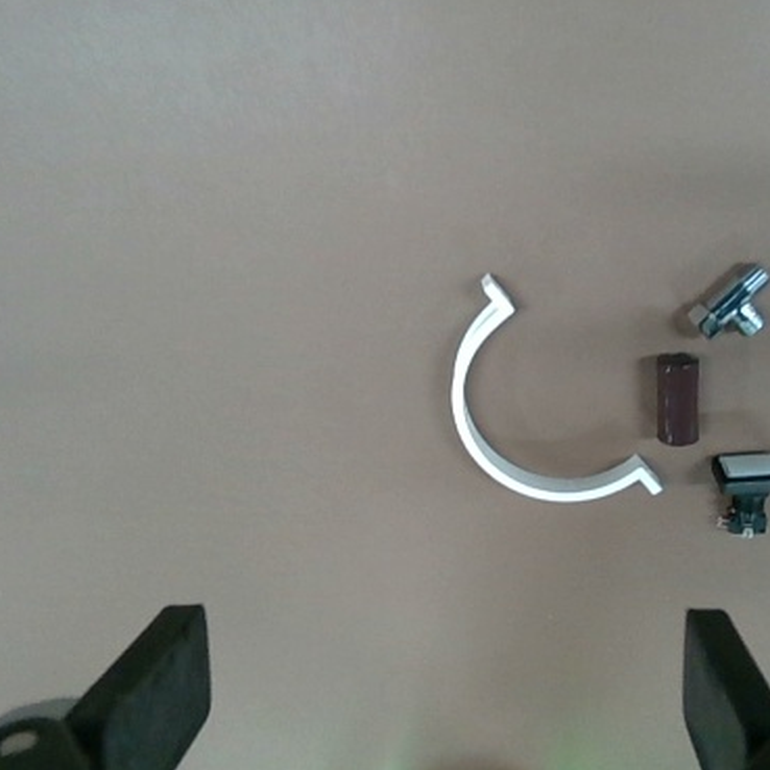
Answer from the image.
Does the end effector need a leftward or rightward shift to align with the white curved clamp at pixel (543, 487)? right
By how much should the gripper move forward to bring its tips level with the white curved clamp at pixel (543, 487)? 16.7 inches
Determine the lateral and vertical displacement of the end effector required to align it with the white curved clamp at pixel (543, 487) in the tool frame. right 1.7 inches, down 3.0 inches
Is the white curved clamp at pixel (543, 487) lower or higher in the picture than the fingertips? higher
